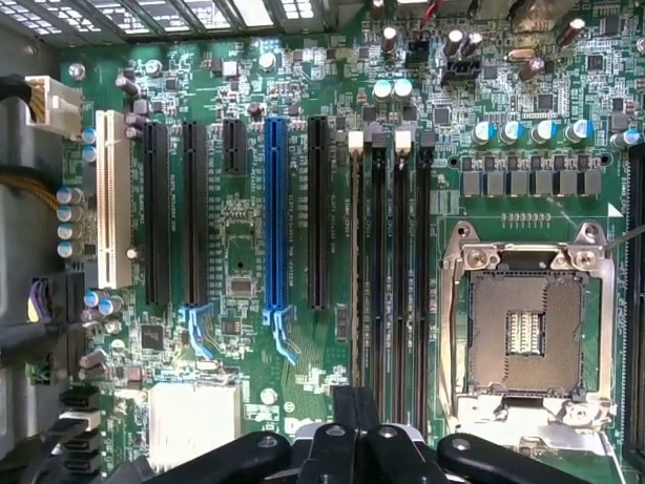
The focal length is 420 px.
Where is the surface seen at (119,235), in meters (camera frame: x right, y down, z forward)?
(-0.099, -0.003, 0.201)

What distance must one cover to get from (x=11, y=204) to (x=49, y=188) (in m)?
0.021

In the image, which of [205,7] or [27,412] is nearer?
[205,7]

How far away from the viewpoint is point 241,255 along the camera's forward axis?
0.206 meters

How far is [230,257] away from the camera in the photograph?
0.207 meters

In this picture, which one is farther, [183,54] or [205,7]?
[183,54]

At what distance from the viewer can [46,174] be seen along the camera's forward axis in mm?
208

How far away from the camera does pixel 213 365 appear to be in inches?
8.17

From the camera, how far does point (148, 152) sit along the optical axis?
198 millimetres

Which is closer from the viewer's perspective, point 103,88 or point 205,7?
point 205,7

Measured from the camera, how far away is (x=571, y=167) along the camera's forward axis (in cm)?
18.7

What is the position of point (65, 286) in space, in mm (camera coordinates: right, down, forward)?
(-127, 22, 201)

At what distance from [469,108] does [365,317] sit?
0.109m

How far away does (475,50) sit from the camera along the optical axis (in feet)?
0.619

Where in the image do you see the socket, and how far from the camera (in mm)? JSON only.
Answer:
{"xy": [525, 328], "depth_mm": 191}

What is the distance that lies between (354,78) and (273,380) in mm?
153

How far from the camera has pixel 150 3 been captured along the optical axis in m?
0.175

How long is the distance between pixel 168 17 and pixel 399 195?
13.4 cm
